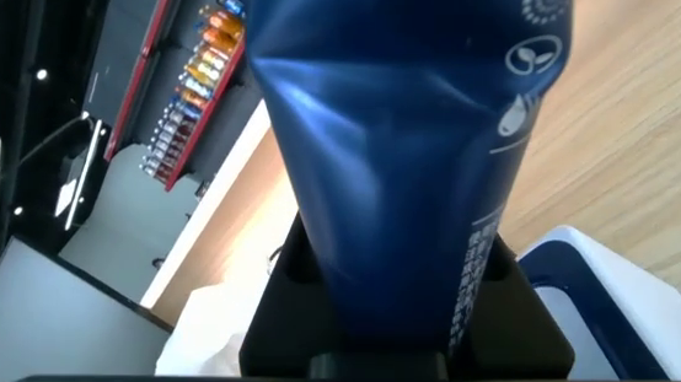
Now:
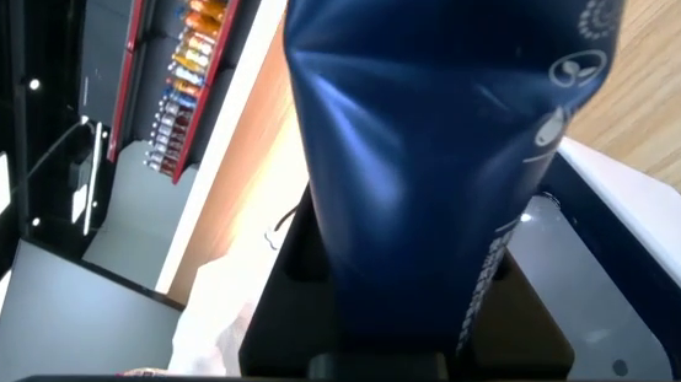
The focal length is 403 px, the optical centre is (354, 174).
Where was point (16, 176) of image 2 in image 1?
[7, 162]
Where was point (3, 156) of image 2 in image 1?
out of view
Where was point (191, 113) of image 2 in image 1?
[194, 124]
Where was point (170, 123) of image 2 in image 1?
[172, 131]
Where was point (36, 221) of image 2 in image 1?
[18, 210]
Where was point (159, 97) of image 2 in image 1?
[165, 104]
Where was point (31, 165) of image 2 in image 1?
[24, 153]
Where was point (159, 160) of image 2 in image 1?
[155, 165]
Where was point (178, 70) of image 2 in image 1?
[188, 81]
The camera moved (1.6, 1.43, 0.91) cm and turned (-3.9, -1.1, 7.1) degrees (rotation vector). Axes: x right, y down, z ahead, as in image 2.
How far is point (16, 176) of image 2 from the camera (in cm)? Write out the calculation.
In image 1: (7, 162)
Lens distortion: small
Without the rotation = (7, 162) rotated by (3.9, 1.1, -7.1) degrees = (19, 177)
Parallax in x = 19 - 16 = 3 px, too small to triangulate
Estimated depth ≈ 336.5 cm
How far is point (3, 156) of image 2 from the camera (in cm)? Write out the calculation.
In image 1: out of view, so can't triangulate
Estimated depth ≈ 317.7 cm
